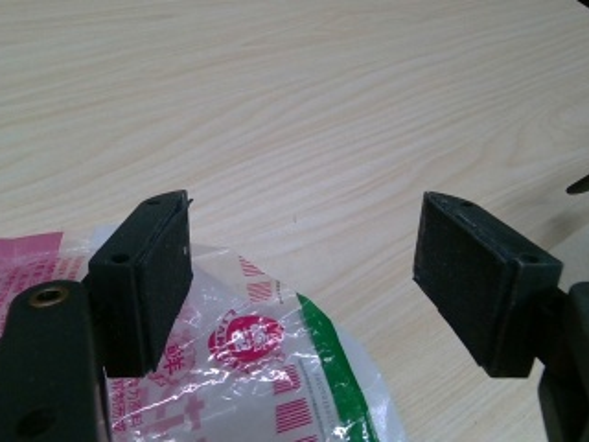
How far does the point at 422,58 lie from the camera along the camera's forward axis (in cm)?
35.5

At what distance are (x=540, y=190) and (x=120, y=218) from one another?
0.917ft

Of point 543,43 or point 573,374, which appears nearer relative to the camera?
point 573,374

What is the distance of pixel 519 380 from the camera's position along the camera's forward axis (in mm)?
207

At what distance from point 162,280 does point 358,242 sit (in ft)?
0.542

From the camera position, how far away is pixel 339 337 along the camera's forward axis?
167mm

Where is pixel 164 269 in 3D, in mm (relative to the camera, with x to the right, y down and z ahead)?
(-28, 10, 84)

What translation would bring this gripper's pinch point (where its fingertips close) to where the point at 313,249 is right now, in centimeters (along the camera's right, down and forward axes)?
(0.6, 1.4, 11.5)

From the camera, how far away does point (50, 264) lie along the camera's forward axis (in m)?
0.170

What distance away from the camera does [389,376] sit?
195mm

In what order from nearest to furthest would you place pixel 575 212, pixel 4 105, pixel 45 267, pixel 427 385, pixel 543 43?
pixel 45 267 < pixel 427 385 < pixel 4 105 < pixel 575 212 < pixel 543 43

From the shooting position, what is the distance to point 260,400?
14.8 cm

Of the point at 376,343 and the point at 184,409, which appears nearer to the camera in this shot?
the point at 184,409

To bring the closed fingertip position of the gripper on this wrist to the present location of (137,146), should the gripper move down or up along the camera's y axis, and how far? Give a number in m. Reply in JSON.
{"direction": "up", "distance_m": 0.048}

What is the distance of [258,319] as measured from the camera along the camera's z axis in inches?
6.50

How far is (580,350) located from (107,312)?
0.259 feet

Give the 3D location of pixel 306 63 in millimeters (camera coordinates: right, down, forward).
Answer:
(9, -126, 320)

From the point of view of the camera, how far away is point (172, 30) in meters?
0.314

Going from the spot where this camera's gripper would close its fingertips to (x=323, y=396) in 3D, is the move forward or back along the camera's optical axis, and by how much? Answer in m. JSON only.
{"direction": "forward", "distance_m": 0.039}

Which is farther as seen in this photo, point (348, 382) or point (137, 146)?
point (137, 146)

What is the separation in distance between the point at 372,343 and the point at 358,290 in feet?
0.095

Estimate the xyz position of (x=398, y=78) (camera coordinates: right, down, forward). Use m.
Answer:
(0.085, -0.117, 0.332)

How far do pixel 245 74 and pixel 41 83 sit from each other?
0.457ft

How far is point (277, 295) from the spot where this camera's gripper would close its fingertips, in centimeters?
7.0

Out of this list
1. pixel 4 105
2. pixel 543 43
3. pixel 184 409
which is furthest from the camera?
pixel 543 43

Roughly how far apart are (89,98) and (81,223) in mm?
99

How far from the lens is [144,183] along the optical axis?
23.0 cm
